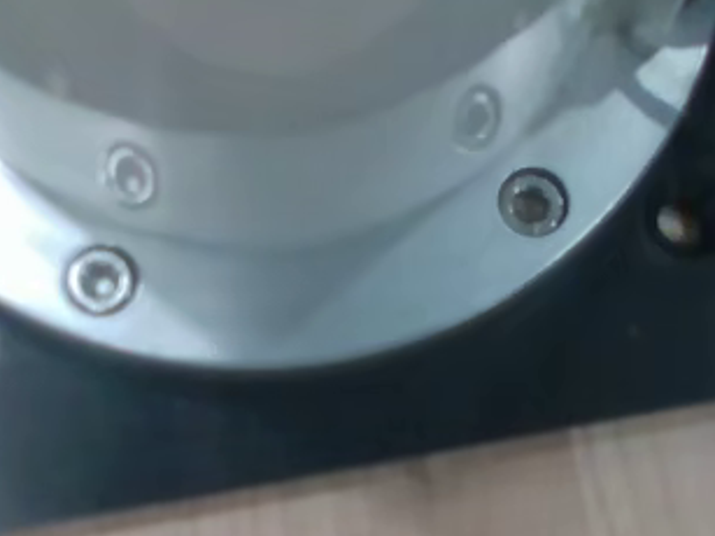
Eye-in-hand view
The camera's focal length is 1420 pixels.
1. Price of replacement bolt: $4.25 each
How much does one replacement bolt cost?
$4.25
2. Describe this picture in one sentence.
A blurry close-up shows a shiny, round silver metal part with screws around its rim, set on a dark base over a pale wood-look surface.
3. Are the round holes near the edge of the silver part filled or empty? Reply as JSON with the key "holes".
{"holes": "filled"}
4. is the point at 201,175 behind the point at 576,276 depth-wise
Reply YES or NO.
NO
5. the depth at the point at 557,478? A rough figure will do.
The camera is 186mm from the point at 557,478.
6. How far is the black base plate at 310,425 from where the picture was taken? A rough figure will do.
The camera is 183mm from the black base plate at 310,425.
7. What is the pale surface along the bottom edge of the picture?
A wood-look surface
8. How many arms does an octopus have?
Eight
